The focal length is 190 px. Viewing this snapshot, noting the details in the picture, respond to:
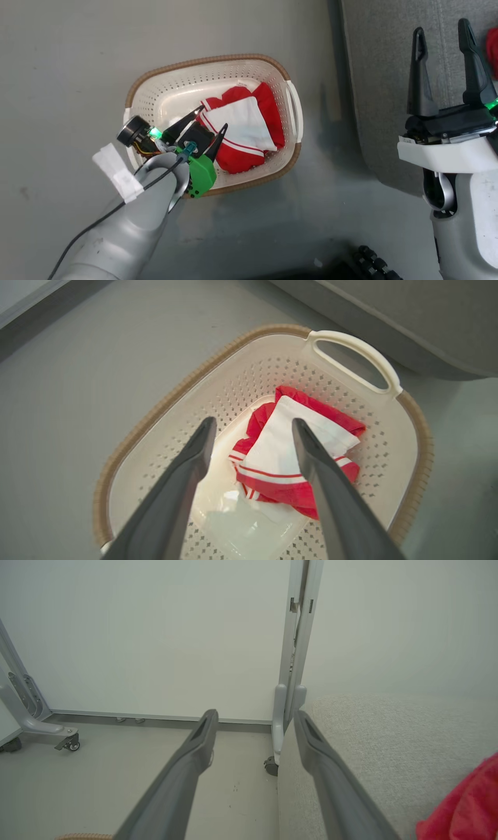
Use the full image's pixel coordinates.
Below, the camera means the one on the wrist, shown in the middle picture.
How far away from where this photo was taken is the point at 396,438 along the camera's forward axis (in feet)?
0.71

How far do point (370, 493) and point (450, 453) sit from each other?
231 mm

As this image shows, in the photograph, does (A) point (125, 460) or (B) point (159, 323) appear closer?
(A) point (125, 460)

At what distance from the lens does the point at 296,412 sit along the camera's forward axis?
0.26m

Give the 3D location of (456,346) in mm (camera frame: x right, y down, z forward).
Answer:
(272, -89, 234)

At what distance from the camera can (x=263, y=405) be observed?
300 mm

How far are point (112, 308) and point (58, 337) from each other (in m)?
0.14

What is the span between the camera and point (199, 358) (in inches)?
15.66

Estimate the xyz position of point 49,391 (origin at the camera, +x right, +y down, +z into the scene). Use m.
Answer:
(-0.424, -0.047, 0.382)

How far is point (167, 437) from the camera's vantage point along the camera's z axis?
0.21 meters

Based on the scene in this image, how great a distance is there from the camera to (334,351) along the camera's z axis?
0.39 metres

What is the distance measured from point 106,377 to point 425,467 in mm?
529

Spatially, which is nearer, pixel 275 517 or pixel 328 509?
pixel 328 509

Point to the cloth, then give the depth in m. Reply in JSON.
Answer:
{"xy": [280, 455], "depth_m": 0.261}

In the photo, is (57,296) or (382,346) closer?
(382,346)

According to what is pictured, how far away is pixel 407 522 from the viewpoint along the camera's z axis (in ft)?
0.52

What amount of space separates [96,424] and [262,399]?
1.057 feet

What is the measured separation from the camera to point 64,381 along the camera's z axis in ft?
1.28
